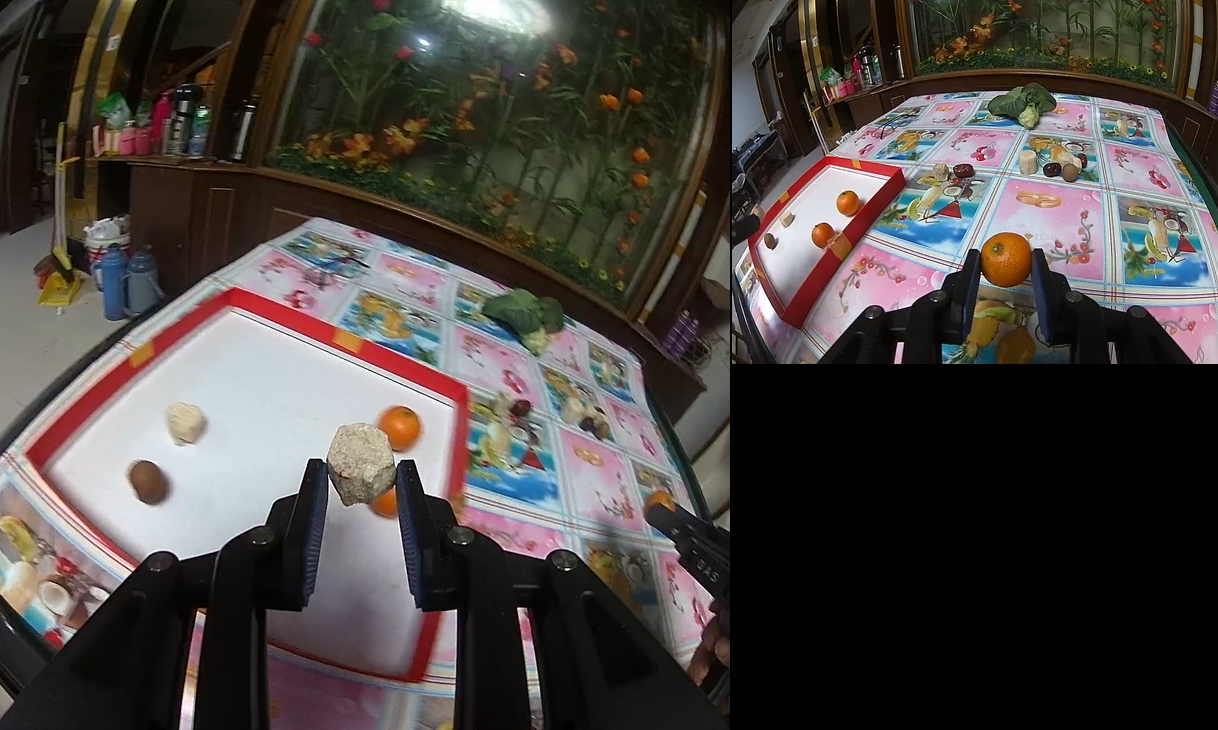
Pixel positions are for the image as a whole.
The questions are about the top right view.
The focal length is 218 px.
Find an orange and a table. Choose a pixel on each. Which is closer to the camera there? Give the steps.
Orange: at (1005, 259), depth ≈ 10.6 cm
Table: at (1165, 251), depth ≈ 18.3 cm
Compare the depths: 10.6 < 18.3
Closer to the camera: orange
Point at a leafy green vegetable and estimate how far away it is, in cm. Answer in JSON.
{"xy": [1022, 105], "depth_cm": 38.1}
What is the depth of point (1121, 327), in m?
0.061
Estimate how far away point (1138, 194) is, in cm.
25.0
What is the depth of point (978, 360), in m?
0.128
